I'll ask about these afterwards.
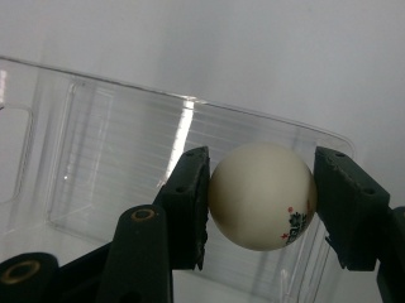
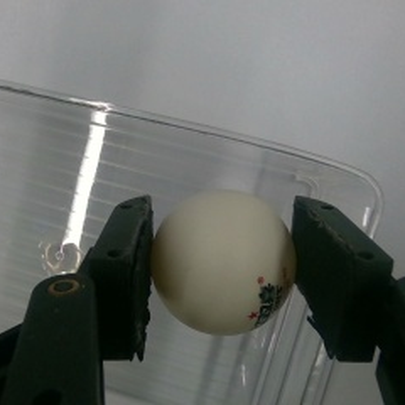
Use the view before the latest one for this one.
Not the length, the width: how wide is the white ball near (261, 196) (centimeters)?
3.3
